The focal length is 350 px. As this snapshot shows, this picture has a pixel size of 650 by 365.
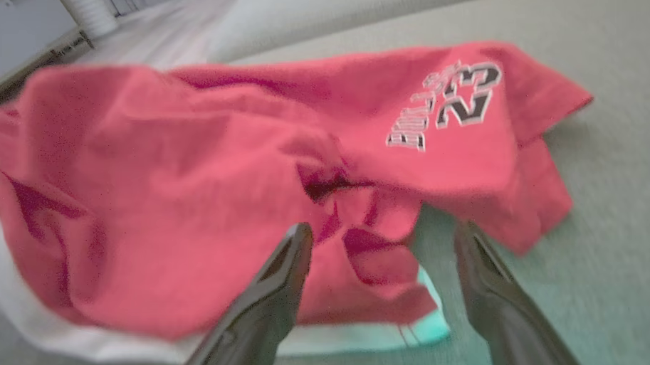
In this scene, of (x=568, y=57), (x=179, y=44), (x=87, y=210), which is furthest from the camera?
(x=179, y=44)

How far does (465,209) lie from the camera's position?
133 mm

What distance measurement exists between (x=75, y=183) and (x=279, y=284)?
0.162m

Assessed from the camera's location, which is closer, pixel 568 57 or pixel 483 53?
pixel 483 53

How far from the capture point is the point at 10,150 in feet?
0.609

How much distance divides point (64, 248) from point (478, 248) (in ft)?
0.596

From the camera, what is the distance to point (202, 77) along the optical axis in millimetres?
237

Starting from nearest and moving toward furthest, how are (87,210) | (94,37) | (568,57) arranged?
(87,210) < (568,57) < (94,37)

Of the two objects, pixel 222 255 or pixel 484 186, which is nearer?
pixel 484 186

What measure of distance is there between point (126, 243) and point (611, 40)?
330 mm

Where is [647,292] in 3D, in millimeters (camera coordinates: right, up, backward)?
(120, -41, -111)

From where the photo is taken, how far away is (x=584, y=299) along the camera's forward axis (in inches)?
4.63

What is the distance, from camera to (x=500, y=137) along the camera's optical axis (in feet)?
0.458

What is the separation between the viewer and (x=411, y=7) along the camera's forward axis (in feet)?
1.886

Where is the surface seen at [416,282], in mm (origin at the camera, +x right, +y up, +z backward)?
(33, -36, -121)

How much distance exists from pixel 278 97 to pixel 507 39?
18.8cm

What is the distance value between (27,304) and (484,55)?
0.233m

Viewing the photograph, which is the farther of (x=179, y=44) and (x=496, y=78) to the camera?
(x=179, y=44)

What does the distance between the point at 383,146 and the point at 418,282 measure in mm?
88

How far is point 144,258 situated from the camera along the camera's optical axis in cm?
17.5

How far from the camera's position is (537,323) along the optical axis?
6.3 cm

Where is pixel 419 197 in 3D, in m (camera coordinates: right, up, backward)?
(0.040, -0.006, -0.144)

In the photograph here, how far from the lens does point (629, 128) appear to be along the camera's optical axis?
0.163 m
